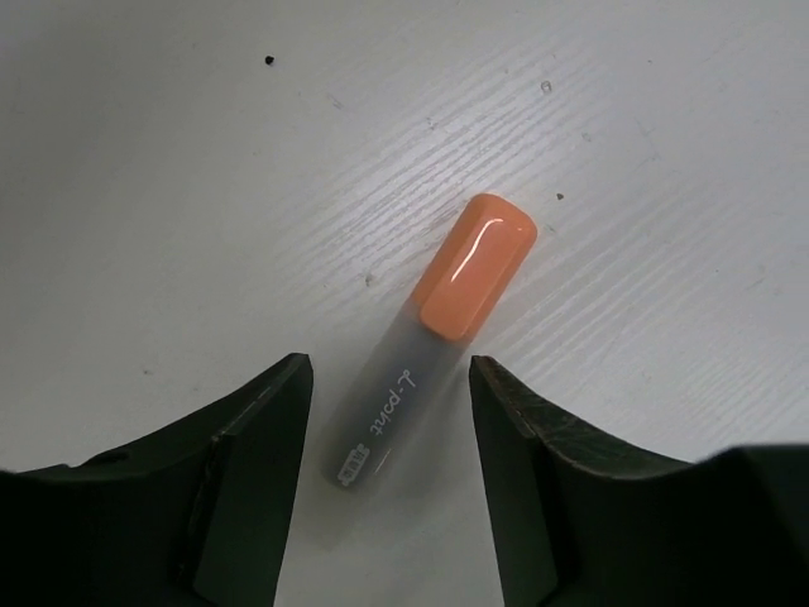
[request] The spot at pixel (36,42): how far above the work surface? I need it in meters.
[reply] Its height is 0.000 meters.
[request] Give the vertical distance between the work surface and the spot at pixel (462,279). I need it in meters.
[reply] Its height is 0.016 meters.
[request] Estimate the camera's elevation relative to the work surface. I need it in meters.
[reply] It's 0.159 meters up.
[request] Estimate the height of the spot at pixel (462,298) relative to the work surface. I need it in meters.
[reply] It's 0.016 meters up.
